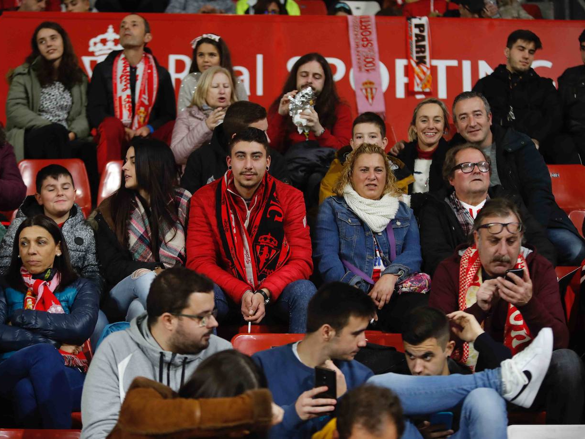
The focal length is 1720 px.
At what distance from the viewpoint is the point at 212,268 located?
30.3 ft

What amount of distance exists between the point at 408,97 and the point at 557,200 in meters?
3.05

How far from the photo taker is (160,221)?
978 cm

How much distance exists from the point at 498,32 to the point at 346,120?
11.6 feet

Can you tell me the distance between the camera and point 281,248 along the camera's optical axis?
9476 millimetres

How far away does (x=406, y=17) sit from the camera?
15.7 meters

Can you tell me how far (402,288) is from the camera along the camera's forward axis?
9.25 metres

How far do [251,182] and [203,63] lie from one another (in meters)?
3.80

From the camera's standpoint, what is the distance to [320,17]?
15370 mm

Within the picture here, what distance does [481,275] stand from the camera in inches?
318

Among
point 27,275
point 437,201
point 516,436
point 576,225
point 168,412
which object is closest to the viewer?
point 168,412

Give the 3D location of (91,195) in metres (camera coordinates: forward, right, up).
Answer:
(12.48, -1.46, 0.17)

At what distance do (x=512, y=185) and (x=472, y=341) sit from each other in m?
3.86

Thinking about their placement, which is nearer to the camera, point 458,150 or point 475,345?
point 475,345

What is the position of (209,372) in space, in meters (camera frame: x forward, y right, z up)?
(4.91, -0.24, -0.44)

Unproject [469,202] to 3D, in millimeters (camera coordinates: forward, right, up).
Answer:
(10071, 1040, 97)

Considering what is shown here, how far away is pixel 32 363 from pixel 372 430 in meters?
2.61

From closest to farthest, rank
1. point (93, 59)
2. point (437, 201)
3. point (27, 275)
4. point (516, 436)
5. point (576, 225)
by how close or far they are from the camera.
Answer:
point (516, 436), point (27, 275), point (437, 201), point (576, 225), point (93, 59)

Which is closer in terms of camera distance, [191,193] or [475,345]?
[475,345]

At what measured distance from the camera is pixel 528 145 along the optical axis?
11294mm

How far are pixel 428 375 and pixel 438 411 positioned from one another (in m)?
0.20

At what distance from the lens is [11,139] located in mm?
12976

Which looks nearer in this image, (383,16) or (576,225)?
(576,225)
